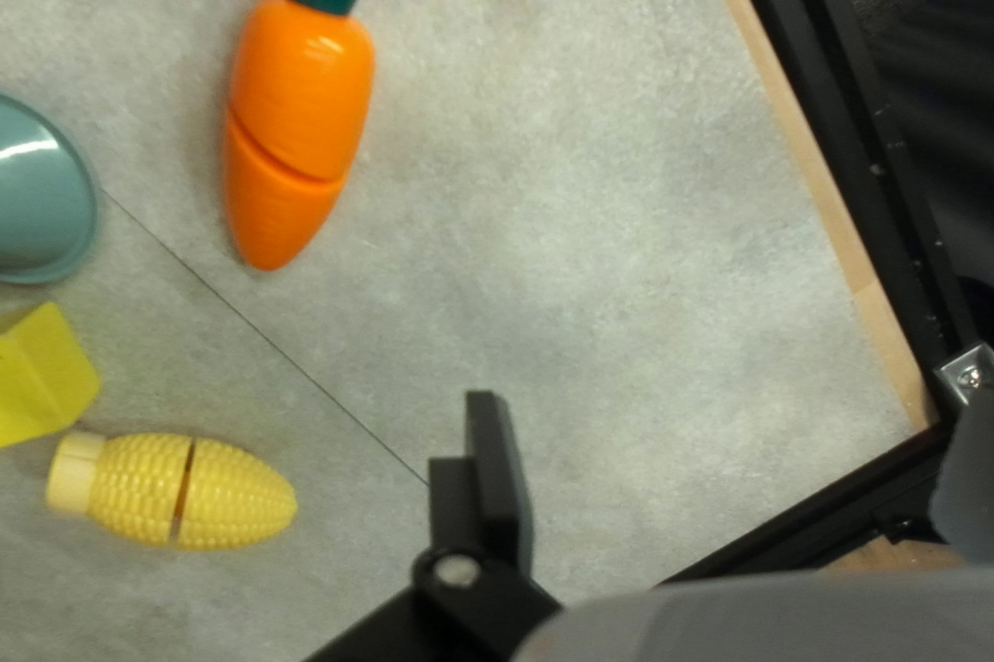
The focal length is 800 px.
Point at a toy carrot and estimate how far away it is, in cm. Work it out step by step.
Location: (298, 103)
Edges: (226, 123), (358, 141)
Span in pixels = √((358 - 226)² + (141 - 123)²) = 133 px
Actual span ≈ 3.2 cm
Distance from the camera = focal length × actual span / span in pixels = 800 × 3.2 / 133 = 19.2 cm
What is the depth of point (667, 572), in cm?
34.8
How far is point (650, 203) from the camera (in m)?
0.248
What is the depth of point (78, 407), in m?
0.237
